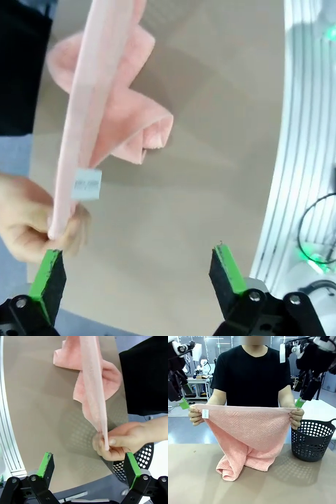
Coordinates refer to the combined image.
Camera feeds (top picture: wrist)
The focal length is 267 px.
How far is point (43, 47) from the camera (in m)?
0.630
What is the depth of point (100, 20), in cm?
17.5
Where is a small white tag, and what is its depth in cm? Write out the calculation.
Position in the image: (86, 183)
Edge pixels: (85, 200), (88, 169)
Size in the image = sqrt((88 - 85)^2 + (200 - 169)^2) = 31 px
Physical size: about 2.7 cm
Distance = focal length * physical size / size in the image = 267 * 2.7 / 31 = 23.3 cm
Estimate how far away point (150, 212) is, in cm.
60.2
